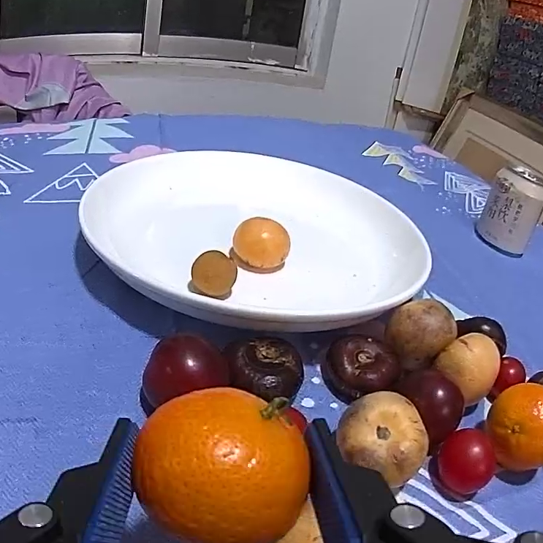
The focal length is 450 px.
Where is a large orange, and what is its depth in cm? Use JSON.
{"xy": [220, 463], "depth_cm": 9.6}
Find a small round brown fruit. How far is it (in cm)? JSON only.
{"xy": [382, 433], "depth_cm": 18.4}
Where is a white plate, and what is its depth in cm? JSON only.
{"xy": [358, 259], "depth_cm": 34.0}
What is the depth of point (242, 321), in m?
0.23
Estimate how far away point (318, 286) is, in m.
0.30
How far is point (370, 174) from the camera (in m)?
0.53
